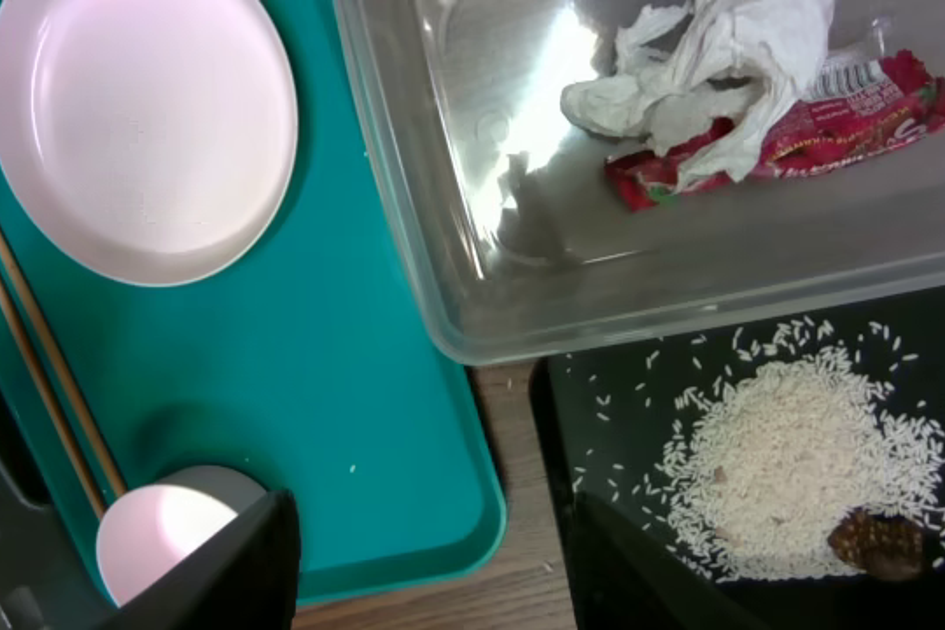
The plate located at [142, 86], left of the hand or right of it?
Left.
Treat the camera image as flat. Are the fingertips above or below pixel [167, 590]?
The fingertips appear above pixel [167, 590] in the camera image.
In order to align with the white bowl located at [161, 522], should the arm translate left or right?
My answer: left.
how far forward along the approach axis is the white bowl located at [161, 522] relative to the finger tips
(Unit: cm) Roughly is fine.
Something like 21 cm.
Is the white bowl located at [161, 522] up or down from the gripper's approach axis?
It's down in the gripper's frame.
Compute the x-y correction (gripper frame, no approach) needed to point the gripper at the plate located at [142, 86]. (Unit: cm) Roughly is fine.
It's 16 cm left and 6 cm up in the gripper's frame.
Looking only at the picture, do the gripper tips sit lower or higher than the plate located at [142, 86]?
In the picture, the gripper tips appear lower than the plate located at [142, 86].
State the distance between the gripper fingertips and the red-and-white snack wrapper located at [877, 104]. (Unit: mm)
I'd put it at 268 mm.
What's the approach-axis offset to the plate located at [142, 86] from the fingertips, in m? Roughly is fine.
It's 0.27 m.
